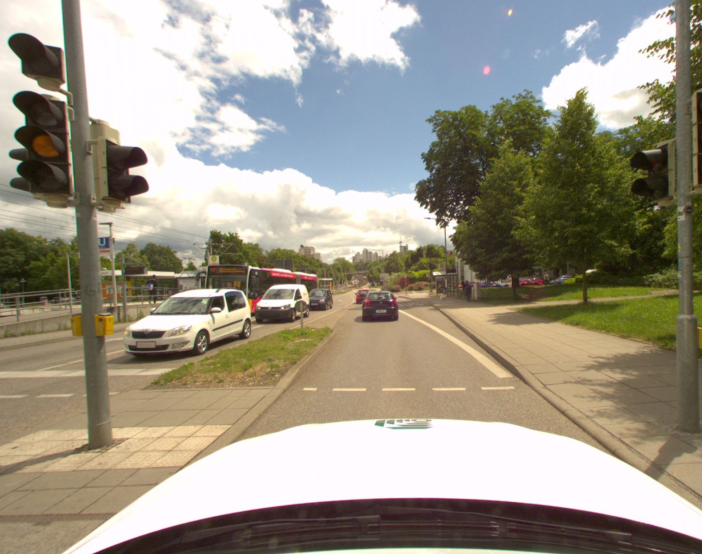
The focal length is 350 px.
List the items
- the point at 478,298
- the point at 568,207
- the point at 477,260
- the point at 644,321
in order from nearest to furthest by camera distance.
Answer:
the point at 644,321
the point at 568,207
the point at 477,260
the point at 478,298

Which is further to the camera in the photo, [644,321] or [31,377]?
[644,321]

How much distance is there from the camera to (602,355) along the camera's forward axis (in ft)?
19.2

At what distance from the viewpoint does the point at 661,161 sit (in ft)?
10.0

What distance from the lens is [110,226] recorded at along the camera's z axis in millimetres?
18682

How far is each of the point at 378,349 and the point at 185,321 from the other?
466cm

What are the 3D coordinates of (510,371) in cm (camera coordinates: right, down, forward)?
(284, 166, 579)

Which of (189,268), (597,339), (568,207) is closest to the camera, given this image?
(597,339)

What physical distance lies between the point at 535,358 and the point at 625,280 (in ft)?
92.0

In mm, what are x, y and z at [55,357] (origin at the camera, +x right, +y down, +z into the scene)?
(-7108, 1976, 9590)

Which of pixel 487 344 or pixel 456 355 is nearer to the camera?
pixel 456 355

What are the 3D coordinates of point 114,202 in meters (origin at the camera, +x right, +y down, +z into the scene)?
(-2.20, -0.69, 3.69)

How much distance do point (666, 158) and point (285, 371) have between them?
5954 millimetres

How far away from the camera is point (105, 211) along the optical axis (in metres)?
3.93

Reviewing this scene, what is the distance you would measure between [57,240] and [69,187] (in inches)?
3038

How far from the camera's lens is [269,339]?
10.1m

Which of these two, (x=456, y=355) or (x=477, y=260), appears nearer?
(x=456, y=355)

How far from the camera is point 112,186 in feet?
12.0

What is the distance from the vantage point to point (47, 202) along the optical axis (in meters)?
3.75

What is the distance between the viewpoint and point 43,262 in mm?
57177

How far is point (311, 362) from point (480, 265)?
17937mm

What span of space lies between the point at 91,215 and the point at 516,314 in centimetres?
1433

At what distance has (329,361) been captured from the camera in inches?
292
